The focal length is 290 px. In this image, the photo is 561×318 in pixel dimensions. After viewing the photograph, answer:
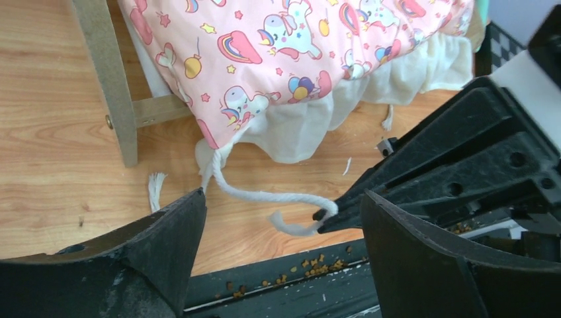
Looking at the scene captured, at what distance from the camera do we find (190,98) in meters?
0.208

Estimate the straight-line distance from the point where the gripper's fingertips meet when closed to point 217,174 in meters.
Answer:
0.081

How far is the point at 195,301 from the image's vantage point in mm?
331

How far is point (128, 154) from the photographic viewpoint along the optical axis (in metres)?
0.248

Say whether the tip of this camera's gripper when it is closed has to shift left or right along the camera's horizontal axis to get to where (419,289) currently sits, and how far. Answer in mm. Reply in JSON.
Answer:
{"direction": "right", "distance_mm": 42}

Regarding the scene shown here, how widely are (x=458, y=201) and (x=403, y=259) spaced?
0.094m

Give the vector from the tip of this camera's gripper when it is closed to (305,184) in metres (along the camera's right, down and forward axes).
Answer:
(0.030, 0.015, 0.255)

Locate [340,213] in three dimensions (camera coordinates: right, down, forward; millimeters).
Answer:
(33, 32, 175)

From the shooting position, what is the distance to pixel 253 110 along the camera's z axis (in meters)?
0.229

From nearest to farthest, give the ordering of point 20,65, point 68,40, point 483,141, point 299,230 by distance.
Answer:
point 483,141 → point 299,230 → point 20,65 → point 68,40

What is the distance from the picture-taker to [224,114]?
0.208 m

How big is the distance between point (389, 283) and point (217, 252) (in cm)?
26.2

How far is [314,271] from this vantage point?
1.319 ft

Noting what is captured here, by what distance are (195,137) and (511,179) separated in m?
0.304

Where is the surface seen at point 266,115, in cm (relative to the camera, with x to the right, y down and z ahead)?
(-1.7, -4.1, 25.4)

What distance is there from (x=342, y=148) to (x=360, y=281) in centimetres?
19.8

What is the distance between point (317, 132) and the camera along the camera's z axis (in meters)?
0.308

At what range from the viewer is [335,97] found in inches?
11.57

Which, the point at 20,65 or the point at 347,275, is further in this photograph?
the point at 347,275

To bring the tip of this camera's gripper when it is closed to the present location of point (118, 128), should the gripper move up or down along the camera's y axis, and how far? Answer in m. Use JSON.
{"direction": "up", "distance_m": 0.038}

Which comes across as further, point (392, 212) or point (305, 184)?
point (305, 184)

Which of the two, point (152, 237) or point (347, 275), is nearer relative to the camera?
point (152, 237)

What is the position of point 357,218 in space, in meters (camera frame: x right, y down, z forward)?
(0.043, 0.034, 0.172)

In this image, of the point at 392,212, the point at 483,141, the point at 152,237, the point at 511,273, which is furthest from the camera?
the point at 483,141

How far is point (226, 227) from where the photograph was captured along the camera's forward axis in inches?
13.54

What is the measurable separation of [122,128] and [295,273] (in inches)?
11.71

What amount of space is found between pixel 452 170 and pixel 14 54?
0.398 meters
